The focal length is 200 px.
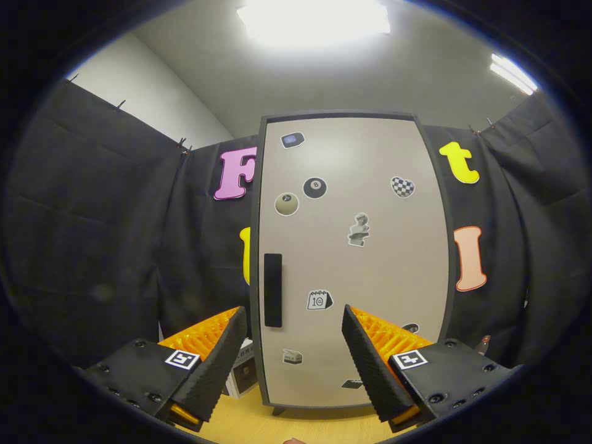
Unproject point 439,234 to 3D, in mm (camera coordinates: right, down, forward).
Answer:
(265, 24, 306)

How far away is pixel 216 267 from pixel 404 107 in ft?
6.90

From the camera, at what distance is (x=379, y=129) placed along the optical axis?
0.38 metres

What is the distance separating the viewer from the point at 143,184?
32.25 inches

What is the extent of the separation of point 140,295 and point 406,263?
1088 millimetres

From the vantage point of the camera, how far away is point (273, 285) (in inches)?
12.70

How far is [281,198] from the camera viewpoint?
36.2 centimetres

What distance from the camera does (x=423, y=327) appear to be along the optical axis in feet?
0.89

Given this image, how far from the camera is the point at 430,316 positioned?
0.27 metres

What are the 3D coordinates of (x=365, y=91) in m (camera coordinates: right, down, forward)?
(0.602, -1.327, 1.339)

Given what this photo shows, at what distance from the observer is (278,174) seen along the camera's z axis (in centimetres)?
37.4

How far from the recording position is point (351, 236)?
1.081 ft

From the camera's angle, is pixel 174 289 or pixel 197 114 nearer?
pixel 174 289

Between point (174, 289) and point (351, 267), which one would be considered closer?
point (351, 267)

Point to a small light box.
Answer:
(242, 376)

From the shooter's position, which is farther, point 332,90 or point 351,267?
point 332,90

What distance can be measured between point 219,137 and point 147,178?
114.2 centimetres

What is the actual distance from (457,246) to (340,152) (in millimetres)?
706
